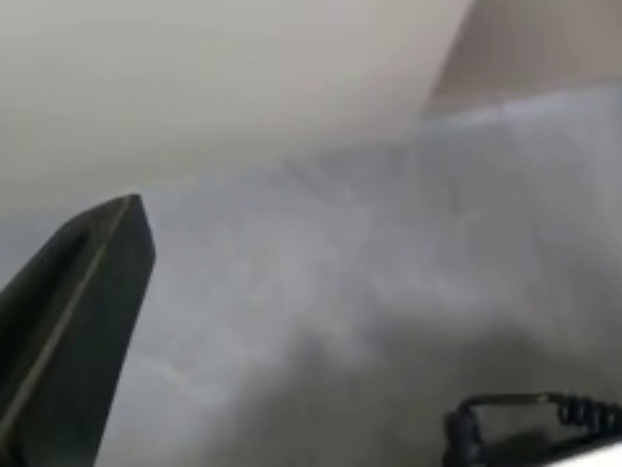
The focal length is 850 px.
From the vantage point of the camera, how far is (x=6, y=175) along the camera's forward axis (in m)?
0.676

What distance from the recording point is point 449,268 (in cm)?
83.6

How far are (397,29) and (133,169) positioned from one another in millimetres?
277

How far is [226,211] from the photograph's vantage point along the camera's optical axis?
83.0 cm

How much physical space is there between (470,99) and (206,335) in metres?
0.330

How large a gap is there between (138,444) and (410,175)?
36.5 centimetres

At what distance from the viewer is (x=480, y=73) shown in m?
0.768

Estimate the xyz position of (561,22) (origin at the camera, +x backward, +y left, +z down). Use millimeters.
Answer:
(-778, -235, -198)

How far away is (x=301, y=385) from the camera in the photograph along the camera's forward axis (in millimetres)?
801

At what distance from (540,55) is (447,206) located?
0.174 meters

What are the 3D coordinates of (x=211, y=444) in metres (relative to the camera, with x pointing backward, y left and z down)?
(-0.783, 0.089, 0.193)

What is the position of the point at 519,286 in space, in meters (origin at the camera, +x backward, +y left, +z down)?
(-0.837, -0.211, 0.054)

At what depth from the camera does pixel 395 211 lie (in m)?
0.845

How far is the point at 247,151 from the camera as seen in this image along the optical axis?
746 mm

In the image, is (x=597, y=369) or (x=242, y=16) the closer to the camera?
(x=242, y=16)

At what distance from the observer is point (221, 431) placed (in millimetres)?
786

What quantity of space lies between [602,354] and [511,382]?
0.100 metres

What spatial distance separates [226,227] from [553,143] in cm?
34.8

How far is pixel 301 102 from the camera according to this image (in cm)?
65.6

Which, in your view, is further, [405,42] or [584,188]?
[584,188]
